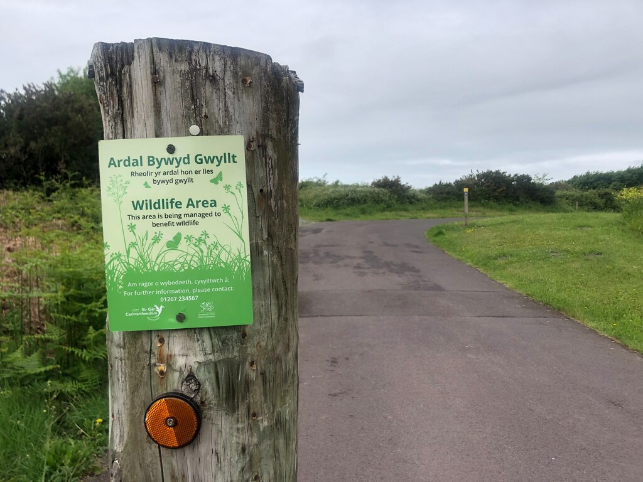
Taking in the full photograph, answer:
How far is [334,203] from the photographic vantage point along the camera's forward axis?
32688 mm

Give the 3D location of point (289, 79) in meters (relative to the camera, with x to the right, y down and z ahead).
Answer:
(-0.11, -0.55, 1.73)

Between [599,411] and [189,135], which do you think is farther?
[599,411]

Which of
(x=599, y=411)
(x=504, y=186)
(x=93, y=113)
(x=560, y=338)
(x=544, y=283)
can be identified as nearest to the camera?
(x=599, y=411)

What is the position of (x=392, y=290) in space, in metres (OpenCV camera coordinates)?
(1.37, 0.97, 9.88)

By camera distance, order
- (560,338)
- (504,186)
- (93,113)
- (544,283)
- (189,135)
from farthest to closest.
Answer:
(504,186) > (93,113) > (544,283) > (560,338) > (189,135)

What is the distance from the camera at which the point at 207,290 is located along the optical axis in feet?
5.48

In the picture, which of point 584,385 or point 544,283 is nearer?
point 584,385

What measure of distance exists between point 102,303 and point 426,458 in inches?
122

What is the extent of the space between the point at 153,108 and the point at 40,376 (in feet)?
11.8

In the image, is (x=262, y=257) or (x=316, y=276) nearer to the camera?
(x=262, y=257)

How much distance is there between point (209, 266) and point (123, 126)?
53 cm

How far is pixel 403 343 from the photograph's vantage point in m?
6.59

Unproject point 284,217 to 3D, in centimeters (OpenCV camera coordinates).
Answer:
(-13, -8, 176)

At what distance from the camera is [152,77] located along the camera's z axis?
162 cm

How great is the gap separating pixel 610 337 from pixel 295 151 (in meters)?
6.67

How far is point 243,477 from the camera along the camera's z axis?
176 cm

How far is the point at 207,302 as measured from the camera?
1671mm

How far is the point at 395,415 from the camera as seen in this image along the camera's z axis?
456cm

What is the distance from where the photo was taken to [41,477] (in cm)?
325

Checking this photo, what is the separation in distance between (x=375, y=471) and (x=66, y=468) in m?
2.11

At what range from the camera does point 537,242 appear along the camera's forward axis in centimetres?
1489

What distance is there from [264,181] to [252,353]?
1.92 feet
